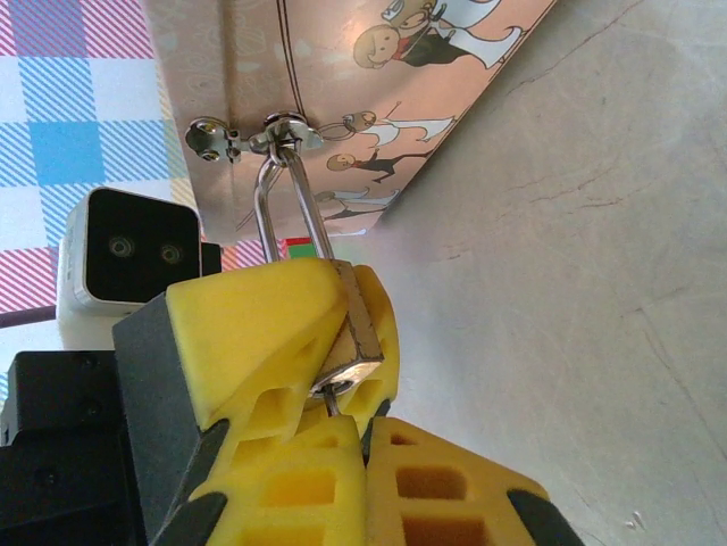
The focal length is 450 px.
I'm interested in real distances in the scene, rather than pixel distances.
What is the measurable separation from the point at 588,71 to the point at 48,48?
754 mm

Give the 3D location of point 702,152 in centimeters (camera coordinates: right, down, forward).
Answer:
(6.0, -2.1, 7.8)

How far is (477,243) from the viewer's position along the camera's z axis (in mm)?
153

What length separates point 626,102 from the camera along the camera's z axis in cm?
9.1

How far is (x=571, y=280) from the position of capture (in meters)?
0.11

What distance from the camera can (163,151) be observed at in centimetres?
66.7

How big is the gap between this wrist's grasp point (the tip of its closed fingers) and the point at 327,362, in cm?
1.8

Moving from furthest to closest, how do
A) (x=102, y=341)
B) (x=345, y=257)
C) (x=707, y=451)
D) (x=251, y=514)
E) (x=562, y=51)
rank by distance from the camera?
1. (x=345, y=257)
2. (x=102, y=341)
3. (x=562, y=51)
4. (x=707, y=451)
5. (x=251, y=514)

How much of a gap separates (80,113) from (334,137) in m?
0.66

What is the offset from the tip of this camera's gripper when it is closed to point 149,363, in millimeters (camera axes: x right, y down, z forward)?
(-49, -15, 7)

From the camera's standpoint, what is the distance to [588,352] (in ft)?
0.36

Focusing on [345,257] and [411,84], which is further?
[345,257]

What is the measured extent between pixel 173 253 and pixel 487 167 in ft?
0.39

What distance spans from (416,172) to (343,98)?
0.06m

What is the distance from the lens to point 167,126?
666mm

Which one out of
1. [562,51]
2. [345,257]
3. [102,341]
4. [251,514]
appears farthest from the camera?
[345,257]

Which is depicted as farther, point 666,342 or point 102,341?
point 102,341

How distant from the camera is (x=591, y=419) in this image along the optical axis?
11.0 centimetres

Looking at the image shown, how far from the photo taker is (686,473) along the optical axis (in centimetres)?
8.7

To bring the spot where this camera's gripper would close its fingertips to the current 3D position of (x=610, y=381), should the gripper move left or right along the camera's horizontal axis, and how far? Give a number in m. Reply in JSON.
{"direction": "right", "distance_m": 0.057}

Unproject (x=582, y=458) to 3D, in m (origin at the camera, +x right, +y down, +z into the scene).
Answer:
(0.058, 0.048, 0.114)

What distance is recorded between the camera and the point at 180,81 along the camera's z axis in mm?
103

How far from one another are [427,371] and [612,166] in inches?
5.18

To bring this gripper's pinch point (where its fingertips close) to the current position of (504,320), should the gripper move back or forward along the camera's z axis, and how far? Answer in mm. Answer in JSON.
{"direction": "forward", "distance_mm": 49}

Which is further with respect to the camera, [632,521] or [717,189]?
[632,521]

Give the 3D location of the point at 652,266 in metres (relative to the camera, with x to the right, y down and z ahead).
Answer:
(0.059, -0.002, 0.089)
